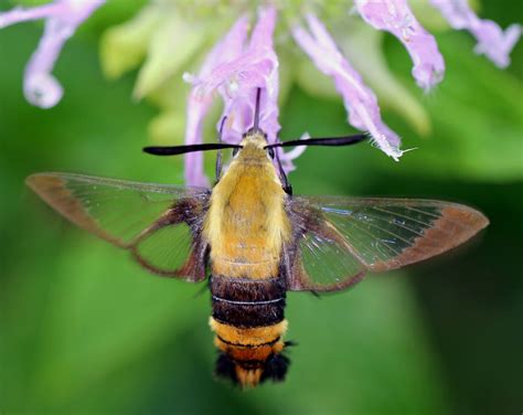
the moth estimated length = 4 cm.
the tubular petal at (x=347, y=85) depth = 12 cm.
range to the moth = 12 cm.
